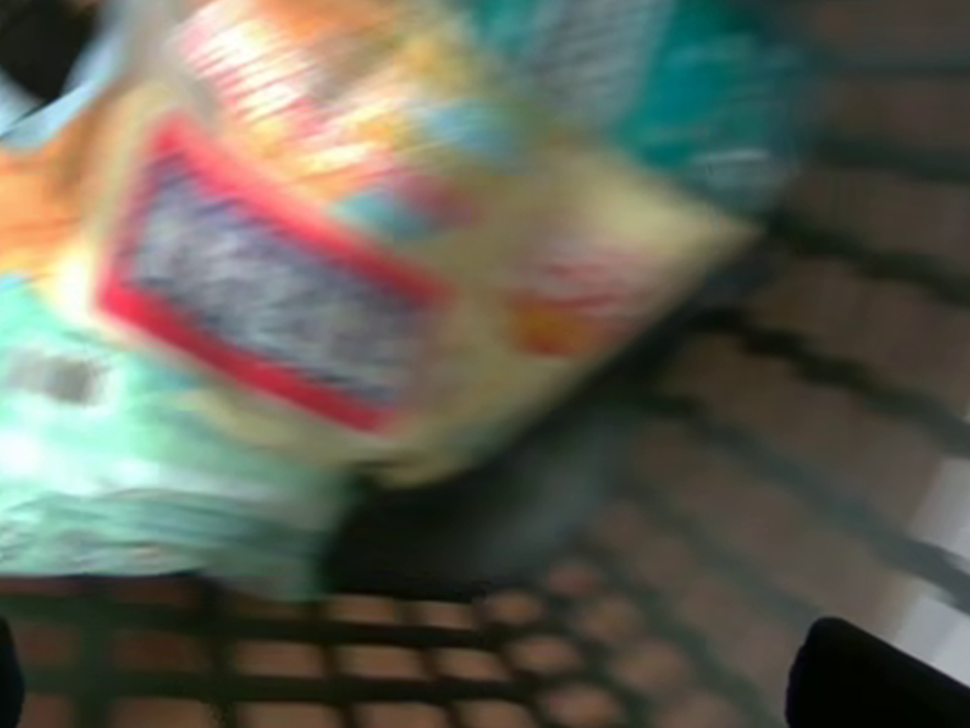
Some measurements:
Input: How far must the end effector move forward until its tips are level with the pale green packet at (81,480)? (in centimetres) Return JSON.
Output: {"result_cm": 10.6}
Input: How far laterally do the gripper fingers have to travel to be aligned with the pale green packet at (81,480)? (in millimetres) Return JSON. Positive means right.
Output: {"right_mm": -83}
